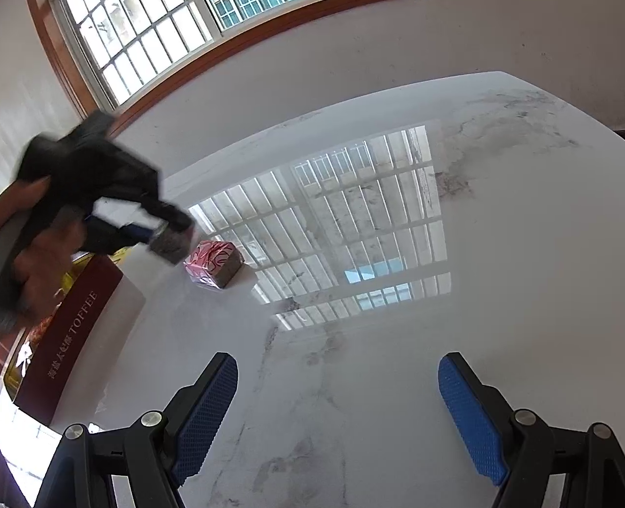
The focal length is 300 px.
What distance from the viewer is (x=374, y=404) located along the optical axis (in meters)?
0.12

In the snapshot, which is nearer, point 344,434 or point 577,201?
point 344,434

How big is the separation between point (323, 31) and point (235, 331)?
3.510 ft

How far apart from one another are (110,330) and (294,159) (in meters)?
0.29

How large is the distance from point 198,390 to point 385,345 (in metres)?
0.09

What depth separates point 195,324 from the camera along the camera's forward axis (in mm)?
206

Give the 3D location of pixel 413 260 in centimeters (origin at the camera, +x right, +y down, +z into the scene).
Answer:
(5.8, 0.3, 16.7)

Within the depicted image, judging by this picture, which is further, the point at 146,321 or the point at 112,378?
the point at 146,321

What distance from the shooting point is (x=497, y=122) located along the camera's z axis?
0.26 metres

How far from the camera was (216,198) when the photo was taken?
383mm

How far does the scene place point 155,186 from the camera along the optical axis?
0.23m

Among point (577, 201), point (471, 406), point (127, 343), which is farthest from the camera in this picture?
point (127, 343)

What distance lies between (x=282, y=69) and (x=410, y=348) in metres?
1.11

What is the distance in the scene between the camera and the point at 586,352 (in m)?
0.08

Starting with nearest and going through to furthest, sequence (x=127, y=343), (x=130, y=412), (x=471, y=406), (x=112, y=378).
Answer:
(x=471, y=406), (x=130, y=412), (x=112, y=378), (x=127, y=343)

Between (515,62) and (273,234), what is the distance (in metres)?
1.22

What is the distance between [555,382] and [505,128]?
10.28 inches

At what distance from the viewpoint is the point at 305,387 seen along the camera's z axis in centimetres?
13.5

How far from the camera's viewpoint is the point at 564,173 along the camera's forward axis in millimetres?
165

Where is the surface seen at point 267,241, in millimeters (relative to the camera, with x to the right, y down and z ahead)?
(-36, -11, 245)

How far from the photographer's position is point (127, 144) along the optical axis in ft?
3.80

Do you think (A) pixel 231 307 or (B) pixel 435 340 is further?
(A) pixel 231 307

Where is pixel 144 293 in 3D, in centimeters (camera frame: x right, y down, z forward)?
(-17.8, 3.8, 28.0)
